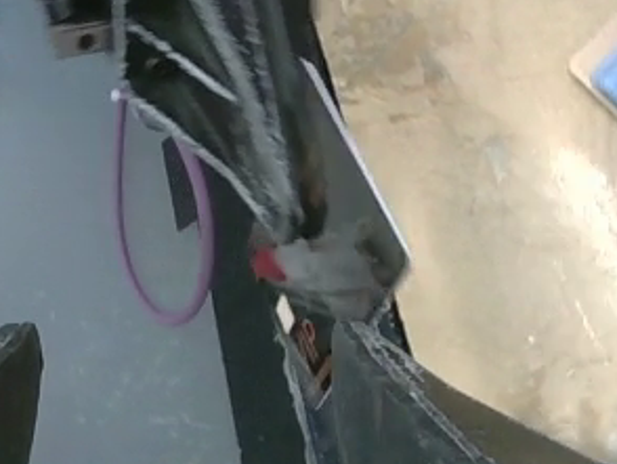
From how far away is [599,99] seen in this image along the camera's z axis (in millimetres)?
350

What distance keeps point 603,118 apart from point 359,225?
0.599 ft

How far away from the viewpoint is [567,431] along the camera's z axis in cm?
33.4

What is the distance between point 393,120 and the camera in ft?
1.37

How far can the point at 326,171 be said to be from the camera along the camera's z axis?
0.662 ft

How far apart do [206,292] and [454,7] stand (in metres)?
0.20

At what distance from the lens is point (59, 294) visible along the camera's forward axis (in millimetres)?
577

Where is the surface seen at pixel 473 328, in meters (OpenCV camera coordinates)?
(0.070, 0.042, 0.369)

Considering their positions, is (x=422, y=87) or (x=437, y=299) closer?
(x=437, y=299)

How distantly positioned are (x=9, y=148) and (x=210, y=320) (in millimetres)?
307

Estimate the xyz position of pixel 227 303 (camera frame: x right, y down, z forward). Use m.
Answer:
(-0.046, 0.040, 0.462)

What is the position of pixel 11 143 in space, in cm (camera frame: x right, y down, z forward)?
(-25.0, -7.4, 66.9)

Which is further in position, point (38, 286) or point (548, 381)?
point (38, 286)

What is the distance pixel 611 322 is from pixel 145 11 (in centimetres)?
21.5

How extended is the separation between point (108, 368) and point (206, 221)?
124 mm

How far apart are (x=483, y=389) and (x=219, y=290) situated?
167 millimetres

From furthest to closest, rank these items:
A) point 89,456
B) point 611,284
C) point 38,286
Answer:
point 38,286
point 89,456
point 611,284

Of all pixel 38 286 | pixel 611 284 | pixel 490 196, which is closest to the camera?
pixel 611 284

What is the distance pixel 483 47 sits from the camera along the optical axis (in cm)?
39.0

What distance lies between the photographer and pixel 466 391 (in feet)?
1.20

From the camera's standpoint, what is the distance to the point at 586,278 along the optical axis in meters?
0.34

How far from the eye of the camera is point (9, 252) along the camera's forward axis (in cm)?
63.7

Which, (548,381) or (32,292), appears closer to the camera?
(548,381)
